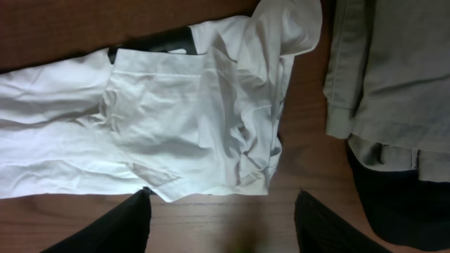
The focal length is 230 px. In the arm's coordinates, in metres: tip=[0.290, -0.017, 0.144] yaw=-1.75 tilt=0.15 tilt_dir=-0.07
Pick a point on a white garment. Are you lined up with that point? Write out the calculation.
White garment: pixel (177, 137)
Spot straight below the gripper: (225, 134)
Offset right in the picture ≈ -0.048 m
Offset up in the picture ≈ -0.015 m
Picture right, in the arm's axes = (cos(yaw), sin(yaw)) = (cos(-1.75), sin(-1.75)) = (-0.178, -0.984)
Picture up, in the arm's axes = (-sin(yaw), cos(yaw)) = (0.984, -0.178)
Move = offset right · picture right + offset up · picture up = -0.048 · (-0.178, -0.984) + (-0.015) · (0.984, -0.178) = (-0.006, 0.050) m
Target = tip + move = (0.290, -0.017) + (-0.006, 0.050) = (0.284, 0.033) m
Length of the move = √((-0.006)² + 0.050²) = 0.050 m
Lined up (within 0.02 m)? 0.050 ≥ 0.02, so no
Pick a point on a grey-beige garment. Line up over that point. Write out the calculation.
Grey-beige garment: pixel (387, 88)
Spot straight below the gripper: (225, 134)
Offset right in the picture ≈ 0.129 m
Offset up in the picture ≈ 0.038 m
Picture right, in the arm's axes = (cos(yaw), sin(yaw)) = (cos(-1.75), sin(-1.75)) = (-0.178, -0.984)
Picture up, in the arm's axes = (-sin(yaw), cos(yaw)) = (0.984, -0.178)
Move = offset right · picture right + offset up · picture up = 0.129 · (-0.178, -0.984) + 0.038 · (0.984, -0.178) = (0.014, -0.134) m
Target = tip + move = (0.290, -0.017) + (0.014, -0.134) = (0.304, -0.151) m
Length of the move = √(0.014² + (-0.134)²) = 0.135 m
Lined up already (within 0.02 m)? 0.135 ≥ 0.02, so no
